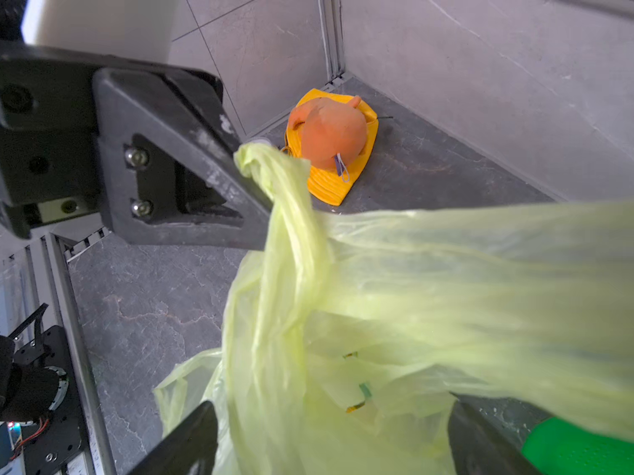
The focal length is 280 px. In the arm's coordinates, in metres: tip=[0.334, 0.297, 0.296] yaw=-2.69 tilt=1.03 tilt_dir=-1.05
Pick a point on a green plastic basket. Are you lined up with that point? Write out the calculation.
Green plastic basket: at (604, 470)
Spot straight below the gripper: (364, 435)
Offset right in the image ≈ 0.223 m
Offset up in the image ≈ -0.025 m
Image right, in the arm's axes = (cos(yaw), sin(yaw)) = (cos(-2.69), sin(-2.69)) = (-0.900, -0.436)
Image up, in the arm's axes = (-sin(yaw), cos(yaw)) = (0.436, -0.900)
Move = offset right * image right + offset up * image up = 0.223 * (-0.900, -0.436) + (-0.025) * (0.436, -0.900) = (-0.212, -0.075) m
Goal = tip + move = (0.334, 0.297) + (-0.212, -0.075) = (0.122, 0.222) m
Length of the move = sqrt((-0.212)^2 + (-0.075)^2) = 0.225 m
Lined up (within 0.02 m)? 0.225 >= 0.02, so no
